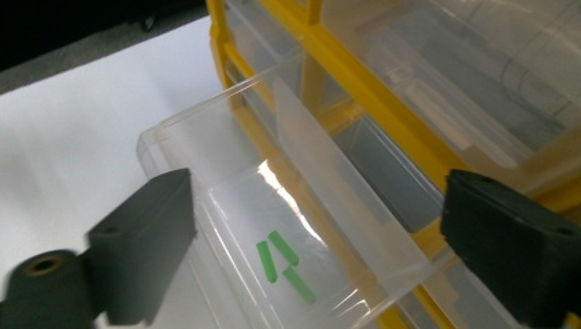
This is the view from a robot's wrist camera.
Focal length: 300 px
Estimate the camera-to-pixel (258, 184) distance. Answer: It's roughly 20.7 cm from the lens.
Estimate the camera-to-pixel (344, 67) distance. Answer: It's roughly 13.3 cm from the lens.
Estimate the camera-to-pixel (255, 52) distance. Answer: It's roughly 22.7 cm from the lens.
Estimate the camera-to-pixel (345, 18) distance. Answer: It's roughly 13.9 cm from the lens.
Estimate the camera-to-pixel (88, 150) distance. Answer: It's roughly 35.6 cm from the lens.
